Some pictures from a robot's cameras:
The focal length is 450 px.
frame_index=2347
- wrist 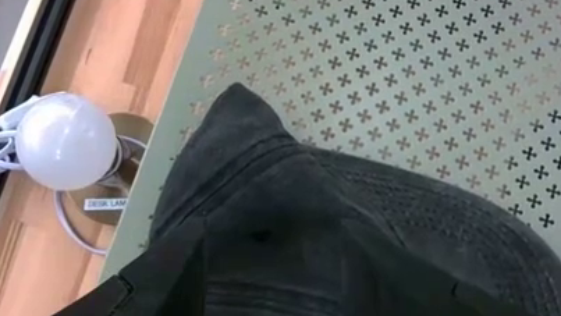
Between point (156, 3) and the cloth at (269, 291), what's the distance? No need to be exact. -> Approx. 32 centimeters
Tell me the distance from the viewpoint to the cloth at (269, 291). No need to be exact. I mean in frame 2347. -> Approx. 18 centimeters
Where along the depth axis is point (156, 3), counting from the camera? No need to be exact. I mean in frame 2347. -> Approx. 41 centimeters
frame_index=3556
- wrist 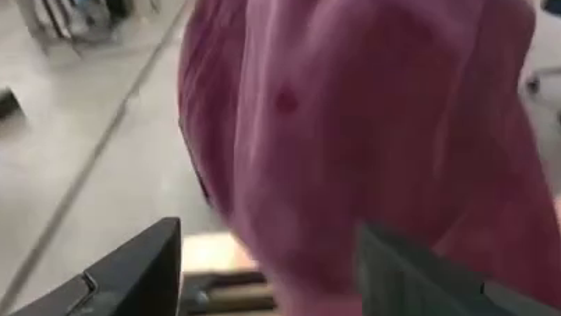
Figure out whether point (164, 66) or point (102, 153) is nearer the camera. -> Point (102, 153)
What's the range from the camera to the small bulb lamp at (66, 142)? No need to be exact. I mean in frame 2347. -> Approx. 25 centimeters
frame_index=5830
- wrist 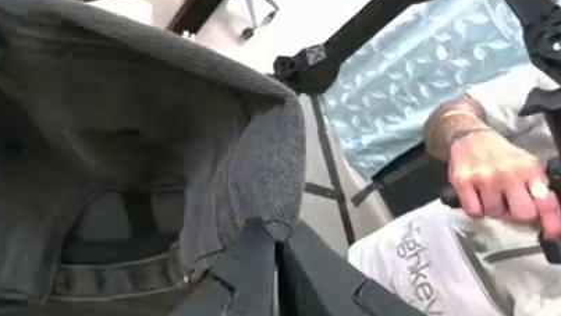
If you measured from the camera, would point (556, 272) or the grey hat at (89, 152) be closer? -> The grey hat at (89, 152)
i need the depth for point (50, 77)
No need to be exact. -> Approx. 14 centimeters
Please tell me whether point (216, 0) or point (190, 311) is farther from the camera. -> Point (216, 0)
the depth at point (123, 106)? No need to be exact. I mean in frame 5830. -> Approx. 15 centimeters
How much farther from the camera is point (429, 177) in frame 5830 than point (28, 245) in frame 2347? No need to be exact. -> 211 centimeters
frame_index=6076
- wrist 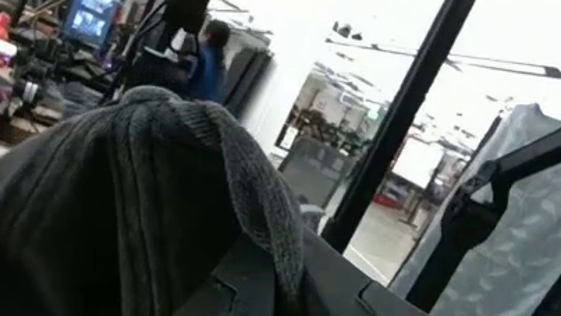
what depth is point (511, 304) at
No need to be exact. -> Approx. 228 centimeters
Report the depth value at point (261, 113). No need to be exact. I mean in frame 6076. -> Approx. 532 centimeters
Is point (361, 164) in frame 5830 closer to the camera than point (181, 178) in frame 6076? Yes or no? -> No
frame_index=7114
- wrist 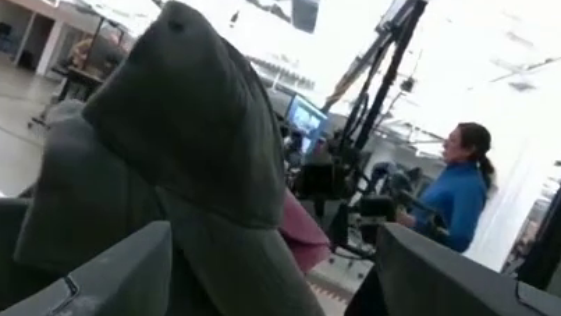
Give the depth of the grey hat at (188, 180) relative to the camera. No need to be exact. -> Approx. 22 centimeters
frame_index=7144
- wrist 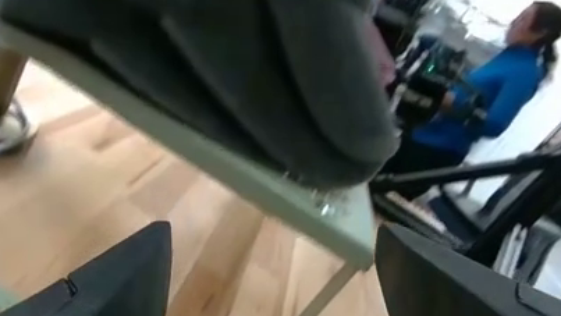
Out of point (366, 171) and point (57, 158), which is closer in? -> Point (366, 171)
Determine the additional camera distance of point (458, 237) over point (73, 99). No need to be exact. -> Approx. 35 centimeters
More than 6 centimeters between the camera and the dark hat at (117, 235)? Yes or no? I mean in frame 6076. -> Yes
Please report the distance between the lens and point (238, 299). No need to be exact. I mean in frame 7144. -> Approx. 34 centimeters
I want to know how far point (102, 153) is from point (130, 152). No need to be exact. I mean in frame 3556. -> Approx. 22 centimeters
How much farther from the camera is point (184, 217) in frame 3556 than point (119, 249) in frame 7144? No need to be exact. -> 219 centimeters
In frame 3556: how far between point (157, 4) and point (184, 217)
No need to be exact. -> Approx. 452 centimeters
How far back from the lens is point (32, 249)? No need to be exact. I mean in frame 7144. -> Approx. 26 centimeters
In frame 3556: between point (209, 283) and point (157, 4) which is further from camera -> Point (157, 4)
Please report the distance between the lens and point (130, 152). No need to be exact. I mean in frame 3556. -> Approx. 296 centimeters
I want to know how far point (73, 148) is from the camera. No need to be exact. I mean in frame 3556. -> Approx. 318 centimeters
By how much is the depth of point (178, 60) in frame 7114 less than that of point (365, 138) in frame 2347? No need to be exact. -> 4 centimeters
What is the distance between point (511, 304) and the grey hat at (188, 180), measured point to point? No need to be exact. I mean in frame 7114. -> Approx. 17 centimeters
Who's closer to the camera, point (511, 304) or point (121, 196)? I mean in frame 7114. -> Point (511, 304)
